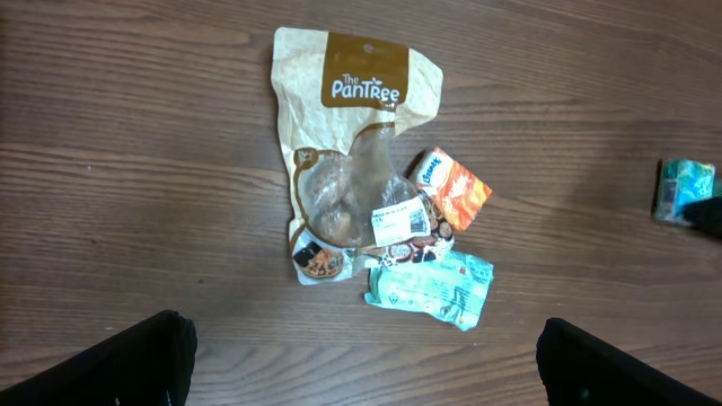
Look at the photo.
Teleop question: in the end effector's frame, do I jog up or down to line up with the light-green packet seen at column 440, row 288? Down
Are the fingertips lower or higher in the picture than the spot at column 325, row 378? Higher
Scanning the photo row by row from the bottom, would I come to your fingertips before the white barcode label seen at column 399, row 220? Yes
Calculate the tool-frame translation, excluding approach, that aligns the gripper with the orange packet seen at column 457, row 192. Right 9.1 centimetres, down 7.2 centimetres
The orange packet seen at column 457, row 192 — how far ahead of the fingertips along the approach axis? 24.9 centimetres
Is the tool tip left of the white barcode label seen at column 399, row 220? Yes
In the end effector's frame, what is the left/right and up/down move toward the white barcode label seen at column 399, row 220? Right 3.2 centimetres, down 7.5 centimetres
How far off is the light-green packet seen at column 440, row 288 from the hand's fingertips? 26.4 centimetres
